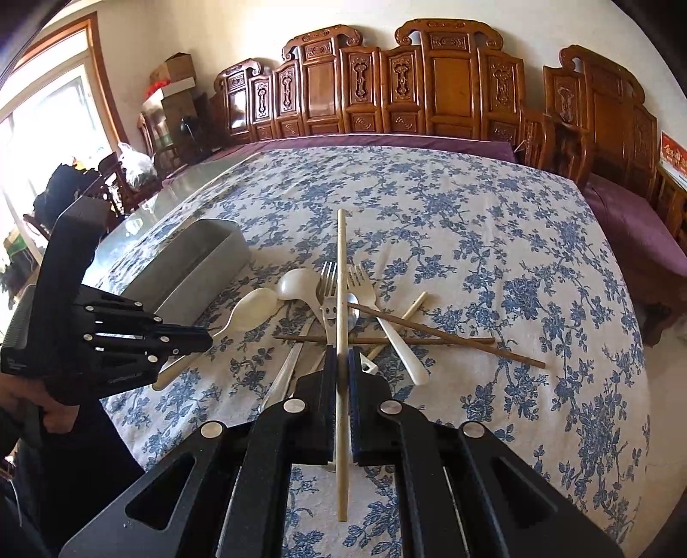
Operator: the camera and the surface at (x=378, y=450) less than 1 in apart?
Robot: No.
Operator: Who is nearer to the camera, the surface at (x=366, y=231) or the surface at (x=445, y=326)?
Robot: The surface at (x=445, y=326).
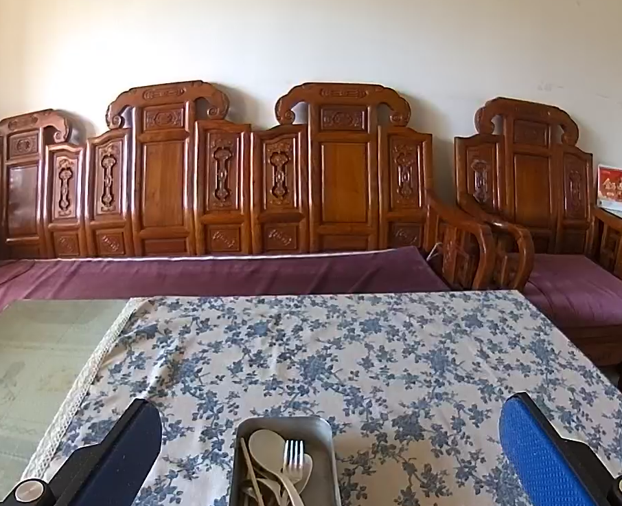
Operator: the camera and the surface at (x=283, y=271) less than 30 in apart?
Robot: No.
Operator: Who is nearer to the camera, the surface at (x=233, y=333) or the surface at (x=270, y=505)?
Robot: The surface at (x=270, y=505).
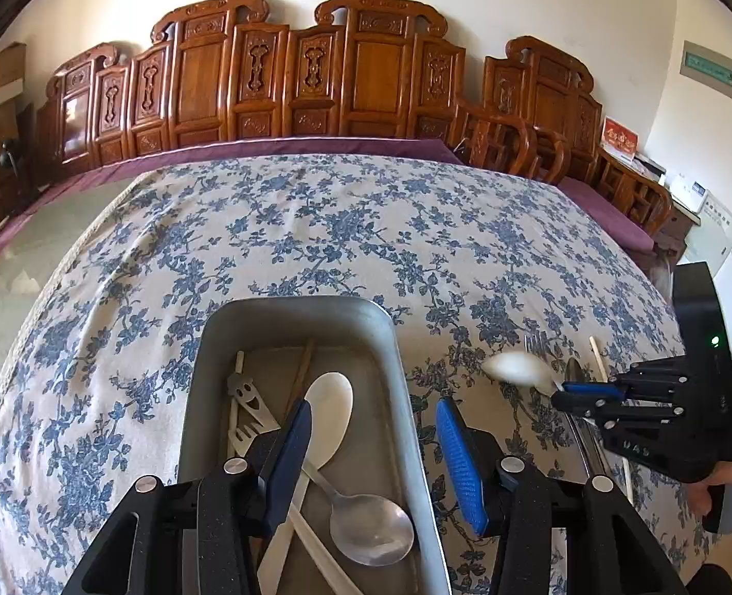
Operator: the camera and the surface at (x=440, y=248) less than 9 in apart?
Robot: No.
Operator: Who is nearer to the camera, the surface at (x=335, y=324) or the surface at (x=459, y=105)?
Robot: The surface at (x=335, y=324).
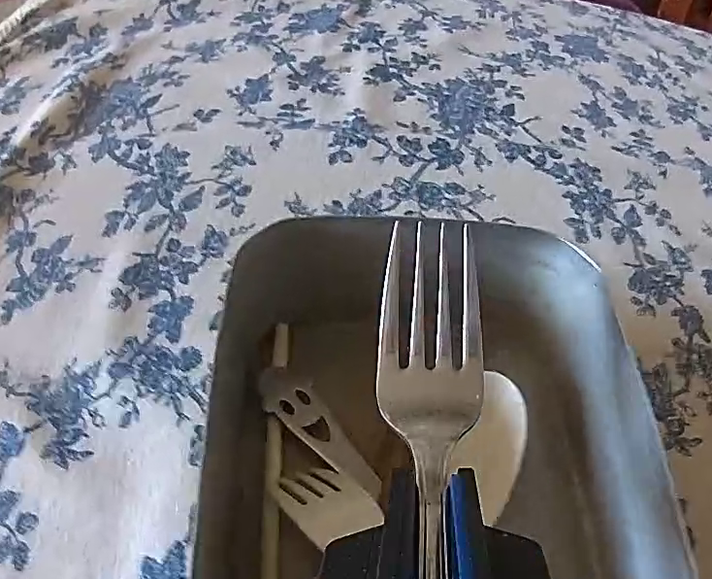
Operator: the camera and the surface at (x=155, y=359) less than 4.9 in apart?
Robot: No.
Operator: Who is nearer to the camera, the surface at (x=442, y=187) or the surface at (x=632, y=379)?
Robot: The surface at (x=632, y=379).
